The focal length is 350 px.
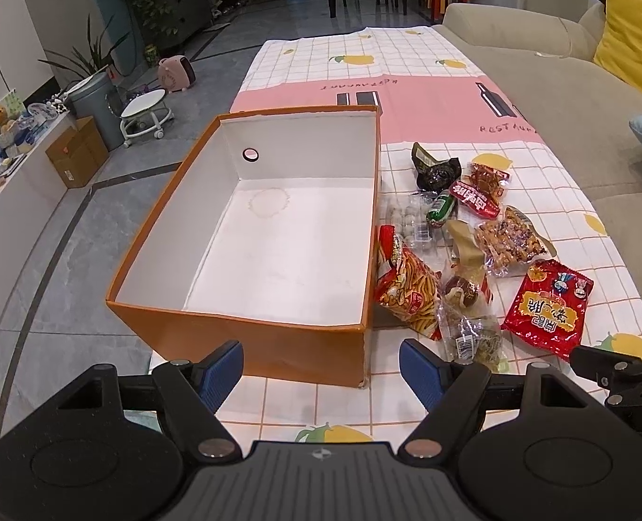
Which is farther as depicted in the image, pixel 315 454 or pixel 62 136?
pixel 62 136

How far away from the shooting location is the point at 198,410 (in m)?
0.07

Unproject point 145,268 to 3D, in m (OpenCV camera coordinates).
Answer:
(-0.165, 0.008, 0.304)

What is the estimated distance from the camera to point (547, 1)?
1689 mm

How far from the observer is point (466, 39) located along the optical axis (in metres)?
0.92

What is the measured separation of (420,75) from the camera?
701mm

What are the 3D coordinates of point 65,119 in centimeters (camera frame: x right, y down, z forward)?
(-129.0, -71.5, 133.0)

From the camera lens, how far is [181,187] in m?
0.36

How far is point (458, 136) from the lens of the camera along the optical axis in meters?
0.53

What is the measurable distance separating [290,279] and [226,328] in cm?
15.3

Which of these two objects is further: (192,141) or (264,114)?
(192,141)

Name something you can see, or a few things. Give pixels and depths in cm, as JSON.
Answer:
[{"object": "orange box", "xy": [267, 347], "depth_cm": 25.7}, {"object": "red packet", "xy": [548, 308], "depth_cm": 29.3}, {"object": "stool", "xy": [145, 109], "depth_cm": 139.5}]

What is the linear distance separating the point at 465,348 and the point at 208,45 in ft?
10.76

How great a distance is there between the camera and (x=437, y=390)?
0.313 feet

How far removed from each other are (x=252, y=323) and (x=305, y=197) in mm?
274

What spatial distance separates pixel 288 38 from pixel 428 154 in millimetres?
2510

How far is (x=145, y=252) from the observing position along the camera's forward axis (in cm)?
30.2

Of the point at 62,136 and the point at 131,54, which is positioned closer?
the point at 62,136
